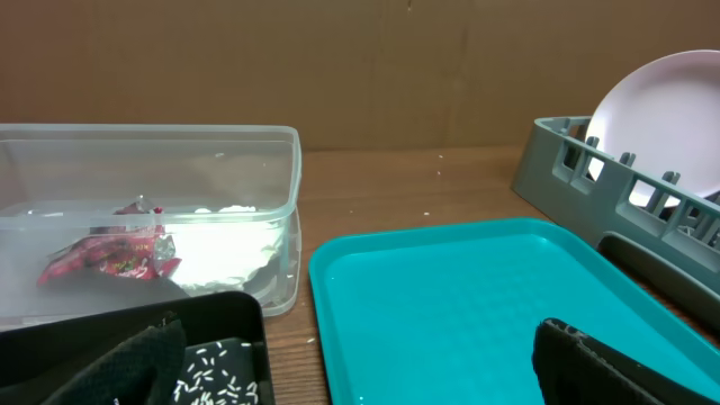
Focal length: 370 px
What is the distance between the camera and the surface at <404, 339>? 293mm
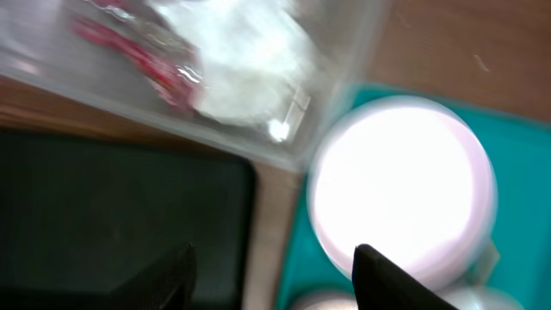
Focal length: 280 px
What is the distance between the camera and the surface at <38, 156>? 256mm
